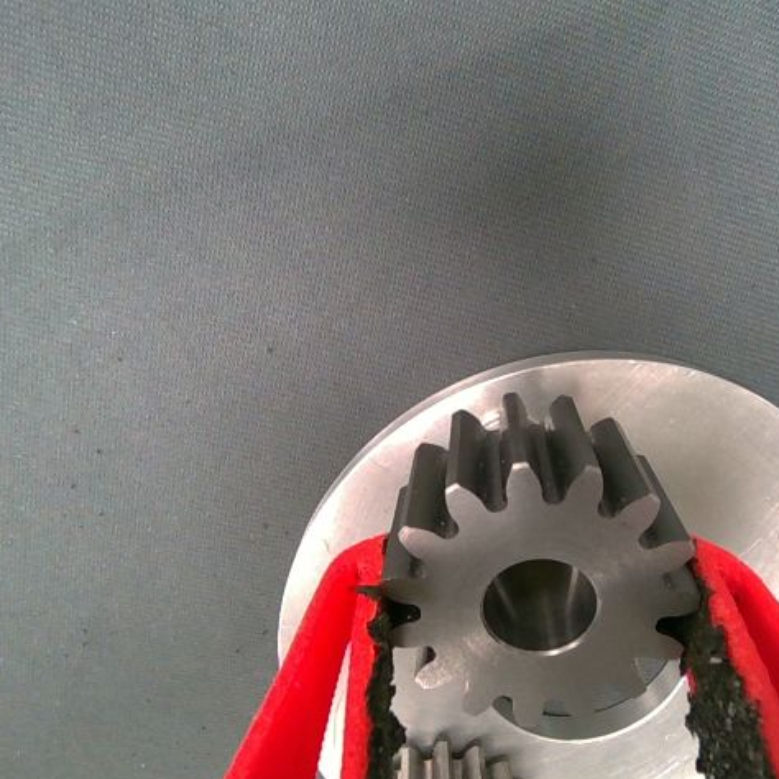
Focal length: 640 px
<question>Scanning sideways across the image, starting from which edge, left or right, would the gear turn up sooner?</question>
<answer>right</answer>
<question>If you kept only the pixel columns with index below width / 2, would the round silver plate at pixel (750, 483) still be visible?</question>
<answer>no</answer>
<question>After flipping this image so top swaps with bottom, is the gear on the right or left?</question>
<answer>right</answer>
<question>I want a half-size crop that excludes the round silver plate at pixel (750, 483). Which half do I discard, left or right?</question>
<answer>right</answer>
